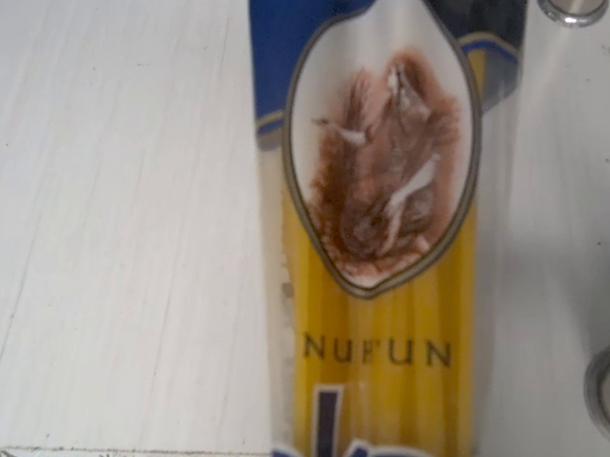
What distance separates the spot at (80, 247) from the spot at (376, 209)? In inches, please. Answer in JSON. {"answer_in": 5.8}
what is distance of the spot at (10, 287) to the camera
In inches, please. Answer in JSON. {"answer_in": 7.3}
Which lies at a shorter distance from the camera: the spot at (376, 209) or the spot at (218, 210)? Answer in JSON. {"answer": "spot at (376, 209)"}
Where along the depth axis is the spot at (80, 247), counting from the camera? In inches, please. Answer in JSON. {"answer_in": 7.3}
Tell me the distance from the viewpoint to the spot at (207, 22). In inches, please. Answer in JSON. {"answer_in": 8.6}
